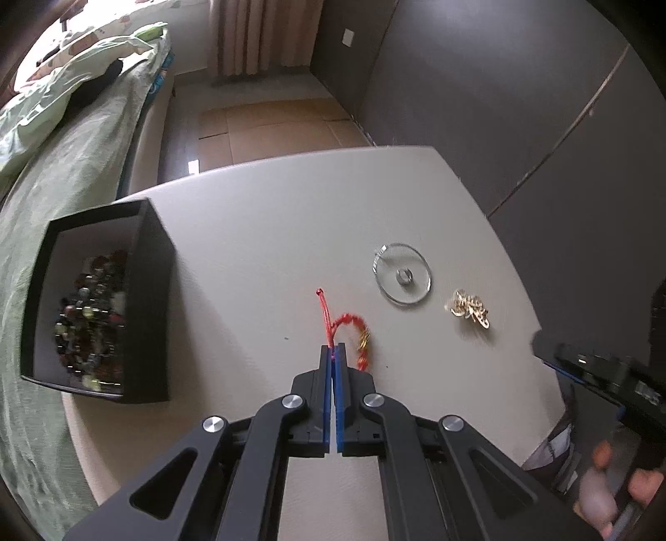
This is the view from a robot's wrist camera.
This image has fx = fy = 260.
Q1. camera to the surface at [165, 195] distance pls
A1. About 18.2 centimetres.

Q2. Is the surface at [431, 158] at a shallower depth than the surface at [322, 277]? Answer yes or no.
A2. No.

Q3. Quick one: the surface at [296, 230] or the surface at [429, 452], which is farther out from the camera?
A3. The surface at [296, 230].

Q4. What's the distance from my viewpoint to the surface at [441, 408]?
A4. About 15.8 centimetres.

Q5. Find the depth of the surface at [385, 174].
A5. About 23.6 centimetres.

